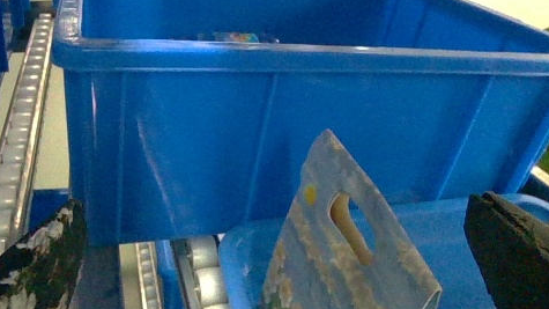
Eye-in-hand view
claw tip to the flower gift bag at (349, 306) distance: 15.9 centimeters
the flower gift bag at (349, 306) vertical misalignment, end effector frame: 13.3 centimeters down
